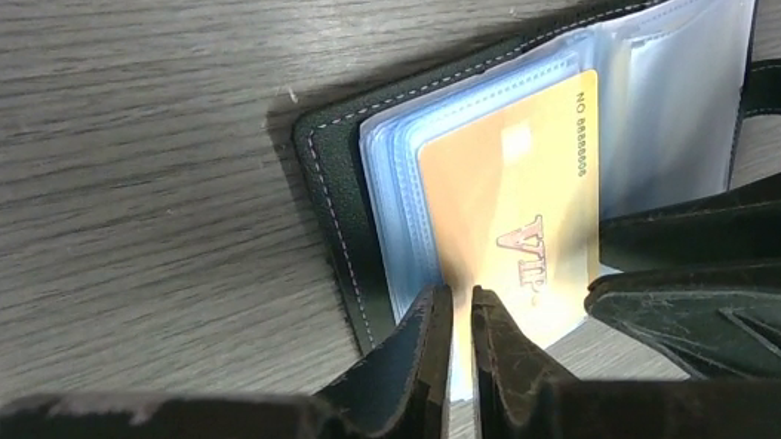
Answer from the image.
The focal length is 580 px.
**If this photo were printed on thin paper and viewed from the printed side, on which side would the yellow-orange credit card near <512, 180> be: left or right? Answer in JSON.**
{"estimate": "right"}

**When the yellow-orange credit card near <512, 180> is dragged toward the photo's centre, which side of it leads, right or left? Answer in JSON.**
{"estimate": "left"}

